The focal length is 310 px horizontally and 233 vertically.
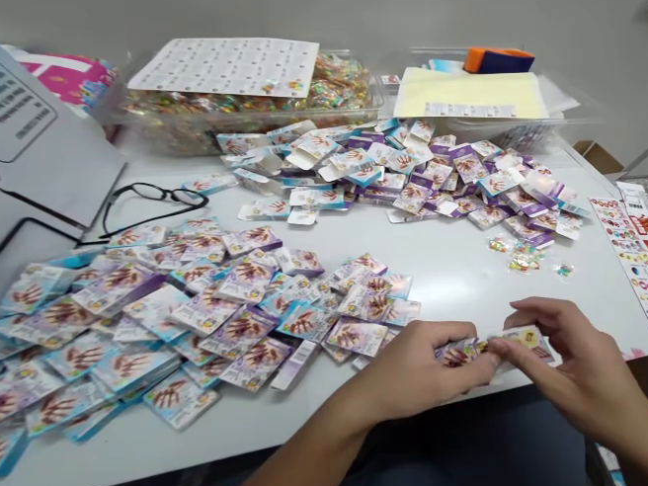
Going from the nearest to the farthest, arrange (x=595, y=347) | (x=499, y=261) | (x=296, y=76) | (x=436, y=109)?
(x=595, y=347)
(x=499, y=261)
(x=436, y=109)
(x=296, y=76)

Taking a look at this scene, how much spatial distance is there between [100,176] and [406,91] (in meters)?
0.547

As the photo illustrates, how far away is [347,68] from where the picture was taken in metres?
0.639

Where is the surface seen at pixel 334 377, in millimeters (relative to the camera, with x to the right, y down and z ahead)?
(18, 197, 384)

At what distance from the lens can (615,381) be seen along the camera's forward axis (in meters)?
0.177

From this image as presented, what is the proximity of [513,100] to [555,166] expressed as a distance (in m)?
0.208

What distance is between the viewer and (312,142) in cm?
49.7

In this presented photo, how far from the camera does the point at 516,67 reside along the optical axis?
0.561 meters

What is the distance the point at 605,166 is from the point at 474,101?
0.919 metres

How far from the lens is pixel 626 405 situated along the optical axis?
175 mm

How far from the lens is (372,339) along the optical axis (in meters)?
0.365

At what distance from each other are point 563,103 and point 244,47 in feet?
1.951

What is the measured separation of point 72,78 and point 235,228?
431 millimetres

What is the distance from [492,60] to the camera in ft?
1.866

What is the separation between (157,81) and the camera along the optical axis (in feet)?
1.832

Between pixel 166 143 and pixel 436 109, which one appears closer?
pixel 436 109

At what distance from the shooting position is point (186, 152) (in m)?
0.642

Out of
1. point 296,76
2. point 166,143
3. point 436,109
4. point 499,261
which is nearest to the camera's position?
point 499,261

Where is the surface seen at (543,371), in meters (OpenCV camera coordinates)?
(0.154, 0.124, 0.202)

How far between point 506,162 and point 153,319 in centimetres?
54.3

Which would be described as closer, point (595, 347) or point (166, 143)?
point (595, 347)

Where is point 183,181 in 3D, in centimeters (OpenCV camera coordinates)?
(-22.5, -14.3, 60.9)
